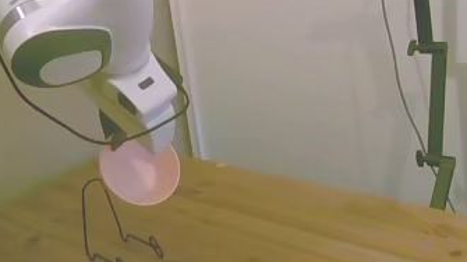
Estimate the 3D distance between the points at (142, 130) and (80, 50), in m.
0.179
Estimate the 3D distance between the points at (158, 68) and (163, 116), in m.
0.062
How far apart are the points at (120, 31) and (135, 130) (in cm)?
17.5
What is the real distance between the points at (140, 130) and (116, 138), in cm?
10.2
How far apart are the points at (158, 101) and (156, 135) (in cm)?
5.3
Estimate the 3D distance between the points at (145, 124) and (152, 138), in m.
0.025
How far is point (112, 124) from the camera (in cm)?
80.9
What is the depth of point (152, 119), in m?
0.702
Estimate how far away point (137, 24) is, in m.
0.625
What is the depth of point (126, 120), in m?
0.751
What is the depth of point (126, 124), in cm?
75.8
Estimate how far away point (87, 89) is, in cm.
78.8
